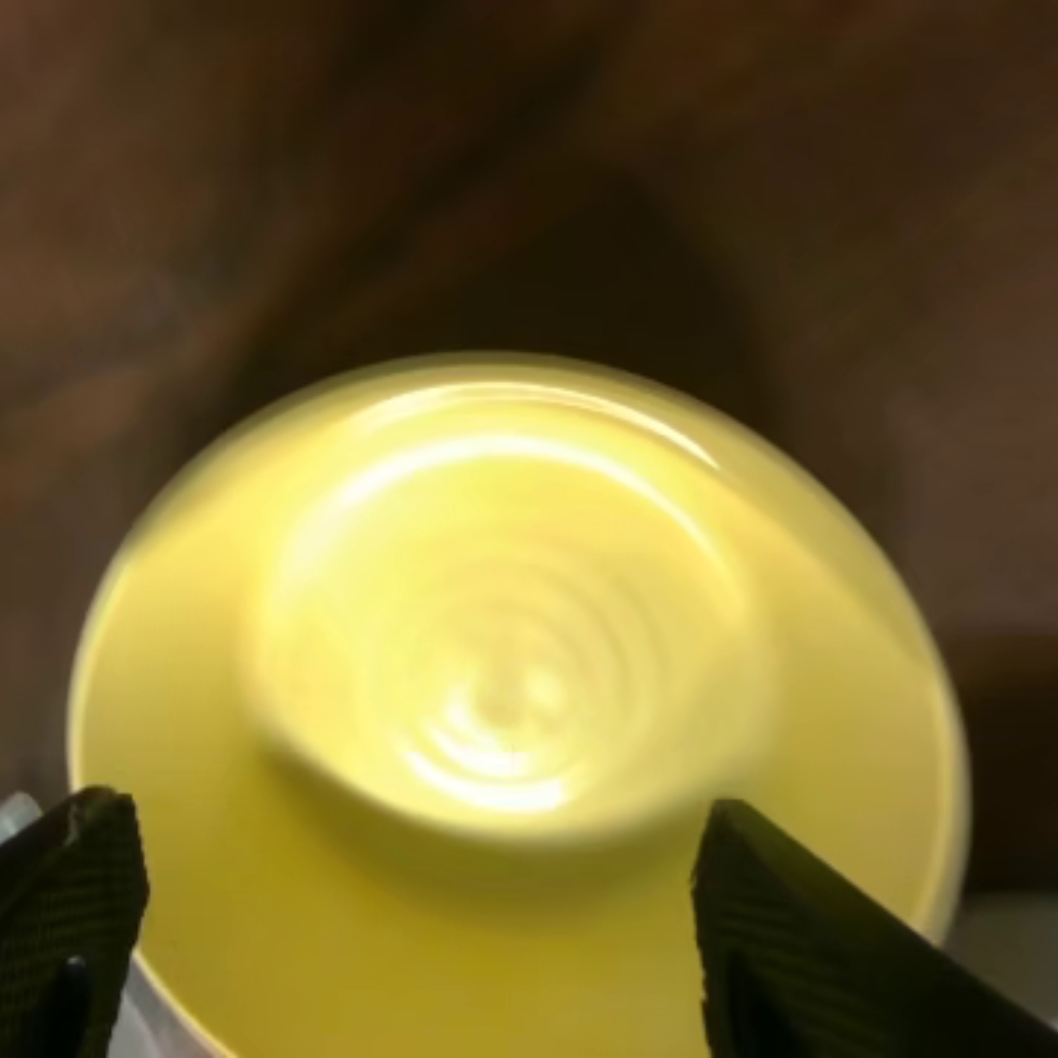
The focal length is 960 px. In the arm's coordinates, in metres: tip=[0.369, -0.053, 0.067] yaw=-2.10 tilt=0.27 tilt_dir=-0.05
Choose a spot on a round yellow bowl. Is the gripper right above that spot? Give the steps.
Round yellow bowl: pixel (495, 618)
Where the gripper would land: (463, 638)
Gap right in the image ≈ 0.006 m
Gap up in the image ≈ 0.004 m
Image right, in the arm's axes = (cos(yaw), sin(yaw)) = (cos(-2.10), sin(-2.10)) = (-0.505, -0.863)
Image up, in the arm's axes = (-sin(yaw), cos(yaw)) = (0.863, -0.505)
Move = gap right · image right + gap up · image up = 0.006 · (-0.505, -0.863) + 0.004 · (0.863, -0.505) = (0.000, -0.007) m
Goal = tip + move = (0.369, -0.053) + (0.000, -0.007) = (0.369, -0.060) m
Distance to move = √(0.000² + (-0.007)²) = 0.007 m
Lined up (within 0.02 m)? 0.007 < 0.02, so yes
